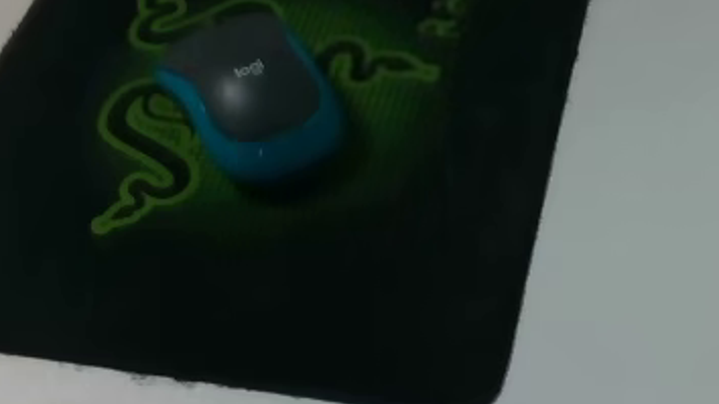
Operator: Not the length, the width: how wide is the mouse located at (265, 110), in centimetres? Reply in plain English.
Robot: Width-wise, the mouse located at (265, 110) comes in at 5.4 cm.
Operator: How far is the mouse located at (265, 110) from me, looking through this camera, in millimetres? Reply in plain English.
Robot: The estimated depth of the mouse located at (265, 110) from the camera is 464 mm.
